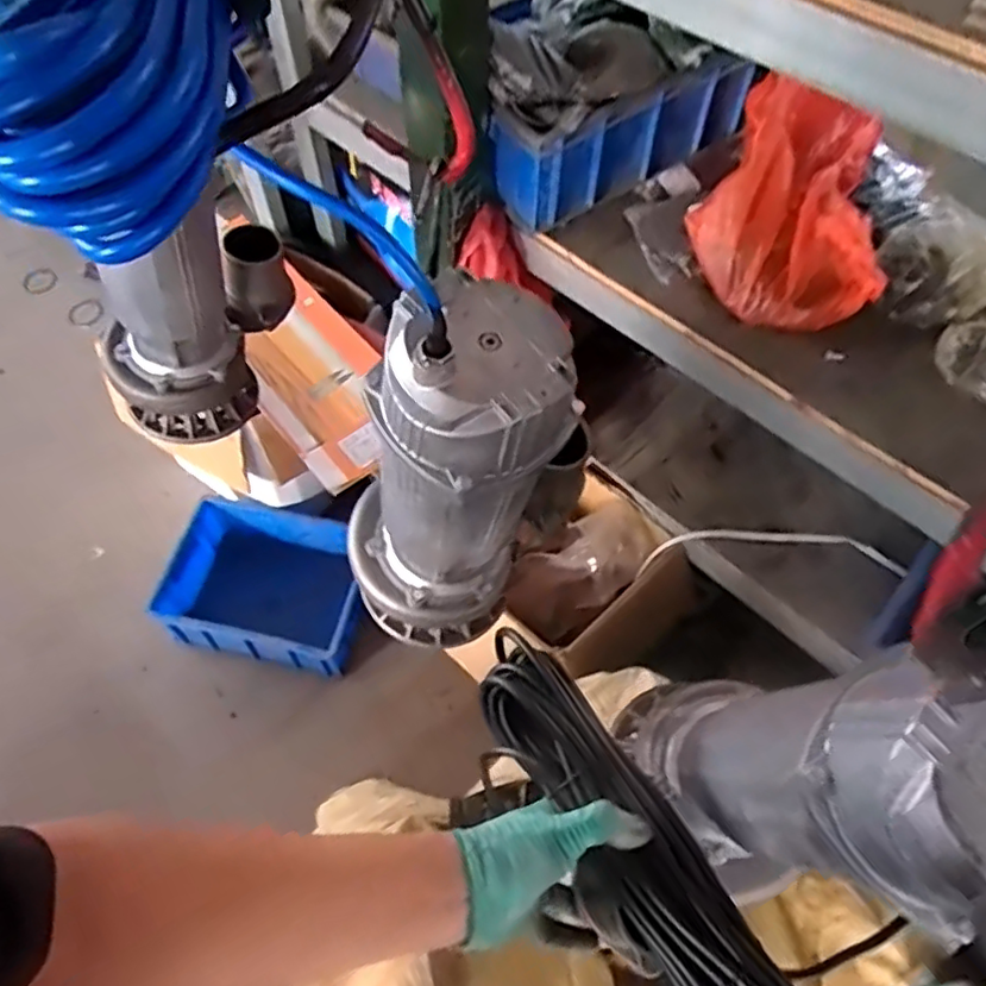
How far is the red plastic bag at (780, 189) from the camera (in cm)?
91.5
